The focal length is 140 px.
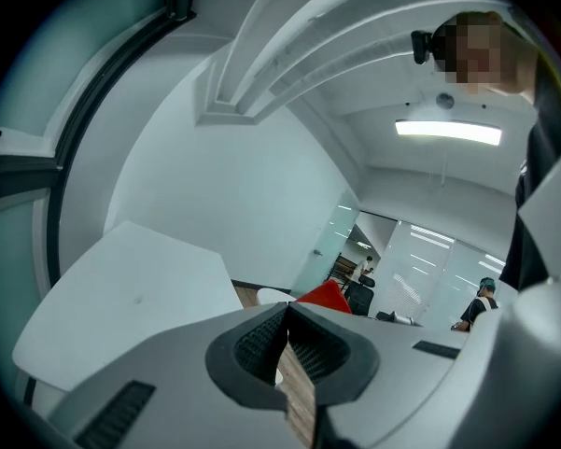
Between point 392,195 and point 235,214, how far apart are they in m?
3.08

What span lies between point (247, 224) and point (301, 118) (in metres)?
1.78

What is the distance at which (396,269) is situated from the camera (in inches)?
79.16

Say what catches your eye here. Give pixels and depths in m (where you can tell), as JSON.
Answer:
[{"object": "table", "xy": [125, 291]}, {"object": "watermelon", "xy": [322, 297], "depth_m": 0.161}]

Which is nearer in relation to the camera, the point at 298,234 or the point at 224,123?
the point at 224,123

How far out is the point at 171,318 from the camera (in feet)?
0.94

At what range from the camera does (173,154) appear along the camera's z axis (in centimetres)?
115.5

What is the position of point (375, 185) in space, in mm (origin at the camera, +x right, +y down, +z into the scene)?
(2196, -935, 2845)

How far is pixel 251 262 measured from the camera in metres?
1.97

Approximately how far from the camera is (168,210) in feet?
4.18

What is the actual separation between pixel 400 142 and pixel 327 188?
1.69 m

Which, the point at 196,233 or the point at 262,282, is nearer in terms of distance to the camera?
the point at 196,233

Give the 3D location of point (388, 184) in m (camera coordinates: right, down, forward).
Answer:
(2.396, -0.924, 2.620)

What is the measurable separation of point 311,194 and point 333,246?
51.90 inches

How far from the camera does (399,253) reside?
2062 millimetres

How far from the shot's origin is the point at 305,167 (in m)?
2.00

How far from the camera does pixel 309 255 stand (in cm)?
255.1

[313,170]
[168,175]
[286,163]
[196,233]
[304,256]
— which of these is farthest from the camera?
[304,256]
